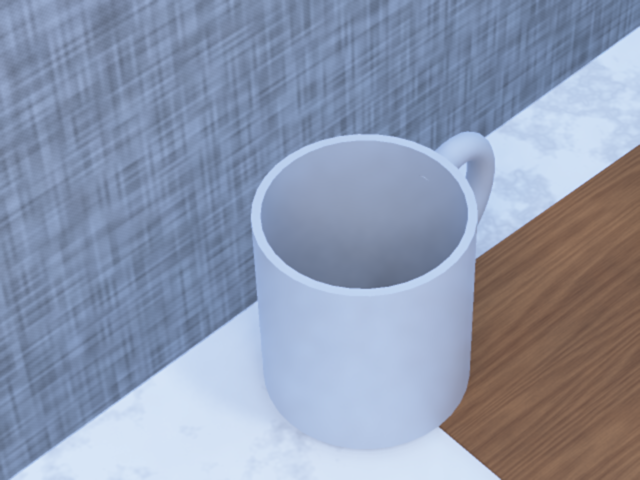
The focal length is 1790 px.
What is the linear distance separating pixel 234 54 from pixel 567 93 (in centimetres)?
21.0

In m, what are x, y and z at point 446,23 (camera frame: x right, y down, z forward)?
(0.070, -0.120, 0.992)

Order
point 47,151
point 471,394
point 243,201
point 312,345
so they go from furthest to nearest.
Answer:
point 243,201 > point 47,151 > point 471,394 > point 312,345

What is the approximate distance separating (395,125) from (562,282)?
1.229 feet

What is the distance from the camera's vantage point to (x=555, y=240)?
26.04 inches

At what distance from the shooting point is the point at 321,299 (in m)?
0.55

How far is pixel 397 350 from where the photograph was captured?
563mm

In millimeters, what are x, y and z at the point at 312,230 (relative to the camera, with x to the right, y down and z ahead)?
(-3, -3, 613)

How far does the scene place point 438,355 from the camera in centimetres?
57.6

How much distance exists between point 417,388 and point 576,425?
61 mm

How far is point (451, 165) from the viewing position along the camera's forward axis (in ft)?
1.90

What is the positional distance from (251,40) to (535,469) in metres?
0.35

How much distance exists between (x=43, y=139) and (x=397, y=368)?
0.29 m

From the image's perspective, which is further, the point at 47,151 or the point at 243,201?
the point at 243,201

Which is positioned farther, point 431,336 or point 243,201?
point 243,201

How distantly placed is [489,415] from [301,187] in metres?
0.10

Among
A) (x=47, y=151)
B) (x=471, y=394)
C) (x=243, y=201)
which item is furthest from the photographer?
(x=243, y=201)

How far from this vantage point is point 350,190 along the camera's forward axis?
1.987 feet

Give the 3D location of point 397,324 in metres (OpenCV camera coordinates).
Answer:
(0.024, 0.026, 0.554)

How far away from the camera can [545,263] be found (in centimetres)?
65.4

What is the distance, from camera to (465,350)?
595 mm

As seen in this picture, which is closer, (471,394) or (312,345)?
(312,345)

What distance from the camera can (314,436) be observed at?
0.60m
